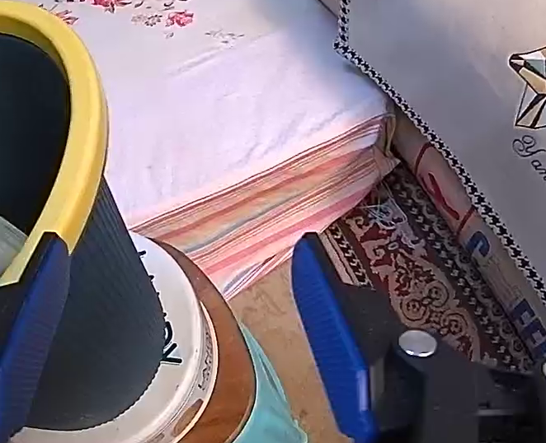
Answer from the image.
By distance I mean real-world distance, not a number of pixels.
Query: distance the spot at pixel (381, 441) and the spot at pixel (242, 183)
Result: about 0.650 m
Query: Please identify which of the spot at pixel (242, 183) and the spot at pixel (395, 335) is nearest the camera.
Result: the spot at pixel (395, 335)
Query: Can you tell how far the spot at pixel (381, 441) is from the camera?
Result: about 0.073 m
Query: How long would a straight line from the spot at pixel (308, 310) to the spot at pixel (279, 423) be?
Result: about 0.482 m
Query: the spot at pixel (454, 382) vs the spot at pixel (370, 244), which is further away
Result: the spot at pixel (370, 244)
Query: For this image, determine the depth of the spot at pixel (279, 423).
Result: about 0.544 m
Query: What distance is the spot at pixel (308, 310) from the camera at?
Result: about 0.111 m
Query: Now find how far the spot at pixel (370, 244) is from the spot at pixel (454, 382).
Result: about 0.806 m
